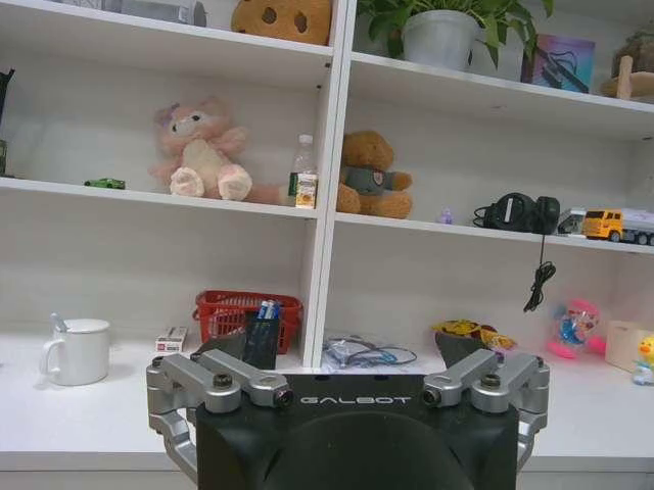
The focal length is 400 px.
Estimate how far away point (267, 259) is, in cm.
109.1
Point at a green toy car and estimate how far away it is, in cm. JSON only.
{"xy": [105, 184], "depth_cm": 83.9}
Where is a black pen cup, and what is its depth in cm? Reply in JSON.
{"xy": [263, 335], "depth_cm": 83.5}
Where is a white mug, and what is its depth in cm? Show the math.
Position in the image: (77, 350)
Opposite edges: (72, 386), (81, 318)
Size in pixels = √((81 - 72)² + (386 - 318)²) = 69 px
Physical size ≈ 11.7 cm
Distance = focal length · physical size / size in pixels = 400 · 11.7 / 69 = 67.8 cm
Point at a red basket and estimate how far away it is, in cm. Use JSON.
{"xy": [244, 310], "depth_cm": 90.0}
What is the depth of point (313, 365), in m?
0.875
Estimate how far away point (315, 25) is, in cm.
92.1
